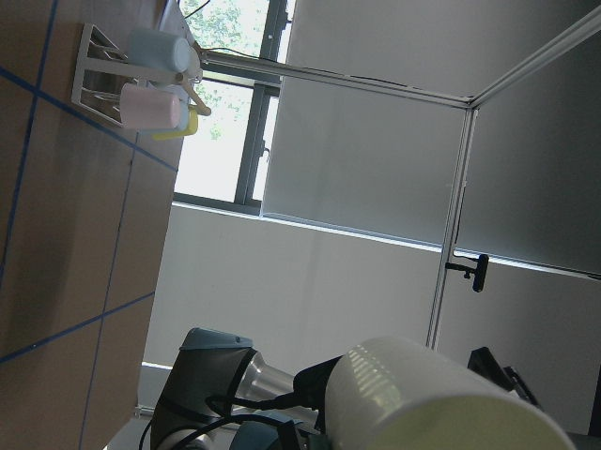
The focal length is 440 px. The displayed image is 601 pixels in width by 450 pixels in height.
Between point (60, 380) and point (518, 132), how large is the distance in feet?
8.771

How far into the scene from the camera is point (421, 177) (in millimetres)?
2622

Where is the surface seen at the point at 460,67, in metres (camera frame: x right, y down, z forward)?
(0.964, -0.972, 2.636)

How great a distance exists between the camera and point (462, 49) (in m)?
2.631

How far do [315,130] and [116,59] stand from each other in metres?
1.840

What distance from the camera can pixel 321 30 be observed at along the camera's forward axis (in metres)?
2.600

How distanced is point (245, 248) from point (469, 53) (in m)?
1.780

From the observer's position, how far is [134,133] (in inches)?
39.35

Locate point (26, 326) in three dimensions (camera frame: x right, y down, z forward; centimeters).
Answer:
(-44.1, 16.0, 69.9)

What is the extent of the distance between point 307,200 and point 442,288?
1.318 meters

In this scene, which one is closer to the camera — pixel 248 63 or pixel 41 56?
pixel 41 56

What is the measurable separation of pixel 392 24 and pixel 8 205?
99.15 inches

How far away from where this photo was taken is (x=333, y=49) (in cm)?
260.7

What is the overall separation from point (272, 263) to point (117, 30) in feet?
5.871

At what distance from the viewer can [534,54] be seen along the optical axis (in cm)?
105.1

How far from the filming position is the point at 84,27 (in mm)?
709

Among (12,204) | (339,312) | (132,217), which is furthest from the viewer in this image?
(339,312)

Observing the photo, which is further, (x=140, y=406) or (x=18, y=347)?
(x=140, y=406)

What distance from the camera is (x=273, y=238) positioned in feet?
8.228

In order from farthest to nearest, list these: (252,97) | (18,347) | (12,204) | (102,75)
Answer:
(252,97) → (102,75) → (18,347) → (12,204)

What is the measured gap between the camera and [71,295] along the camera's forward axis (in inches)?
33.01

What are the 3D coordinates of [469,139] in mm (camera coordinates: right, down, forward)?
(547, -288, 1422)

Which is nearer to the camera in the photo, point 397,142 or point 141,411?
point 141,411
